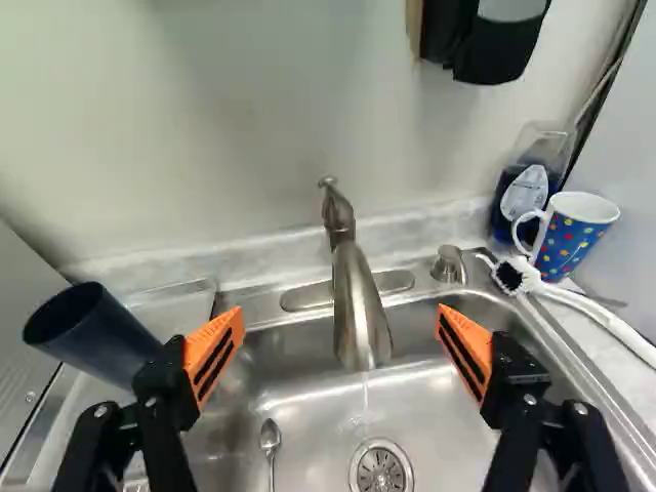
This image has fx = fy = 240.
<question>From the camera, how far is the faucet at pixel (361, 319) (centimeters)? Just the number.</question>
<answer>20.4</answer>
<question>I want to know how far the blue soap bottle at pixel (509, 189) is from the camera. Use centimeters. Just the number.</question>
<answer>43.2</answer>
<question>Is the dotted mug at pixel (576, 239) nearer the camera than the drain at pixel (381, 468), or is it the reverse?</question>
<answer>dotted mug</answer>
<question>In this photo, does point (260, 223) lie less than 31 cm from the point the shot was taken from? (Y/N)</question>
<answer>N</answer>
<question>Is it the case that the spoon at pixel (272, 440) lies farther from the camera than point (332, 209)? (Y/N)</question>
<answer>Y</answer>
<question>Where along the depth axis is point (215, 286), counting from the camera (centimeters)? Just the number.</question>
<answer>49.4</answer>
